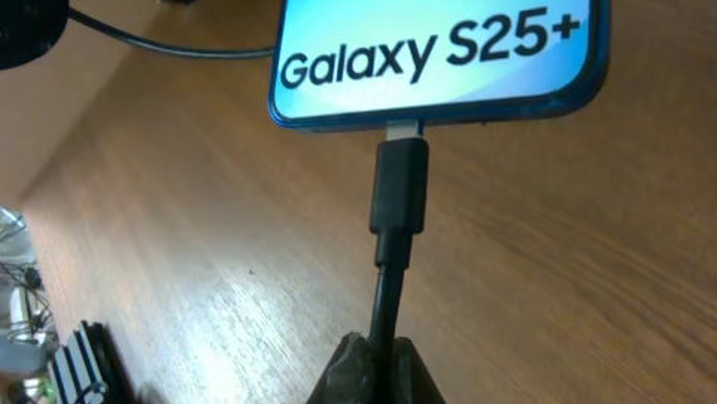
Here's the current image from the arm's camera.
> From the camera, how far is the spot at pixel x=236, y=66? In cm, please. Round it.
58
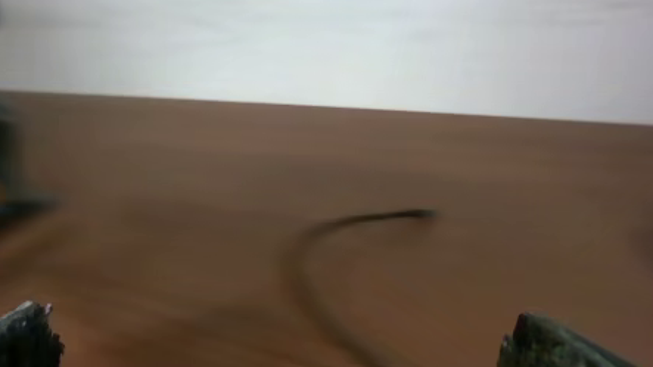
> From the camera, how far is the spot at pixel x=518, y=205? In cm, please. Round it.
44
